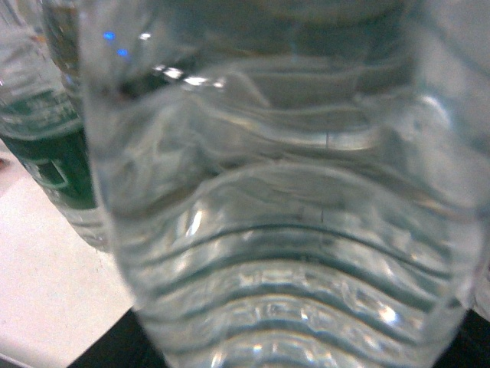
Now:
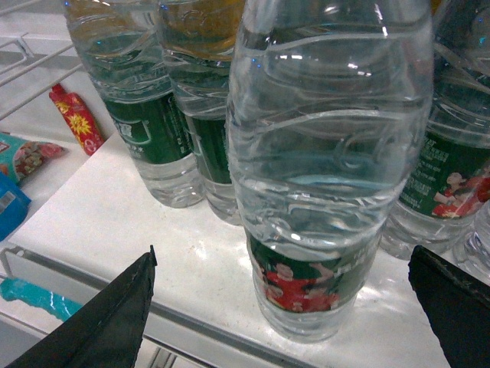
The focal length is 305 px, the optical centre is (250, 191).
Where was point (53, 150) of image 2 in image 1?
out of view
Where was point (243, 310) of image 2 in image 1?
out of view
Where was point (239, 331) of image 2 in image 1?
out of view
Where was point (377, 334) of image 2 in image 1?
out of view
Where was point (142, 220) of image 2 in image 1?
[71, 271]
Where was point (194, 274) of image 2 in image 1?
hidden
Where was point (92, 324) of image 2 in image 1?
on the gripper
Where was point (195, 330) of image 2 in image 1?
out of view
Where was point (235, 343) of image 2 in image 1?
out of view
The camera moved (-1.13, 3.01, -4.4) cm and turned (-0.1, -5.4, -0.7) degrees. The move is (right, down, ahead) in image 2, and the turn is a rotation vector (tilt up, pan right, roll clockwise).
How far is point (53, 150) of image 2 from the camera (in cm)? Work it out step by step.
In image 1: out of view, so can't triangulate
Depth ≈ 69.4 cm
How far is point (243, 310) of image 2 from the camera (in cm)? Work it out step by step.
In image 1: out of view, so can't triangulate
Depth ≈ 21.4 cm
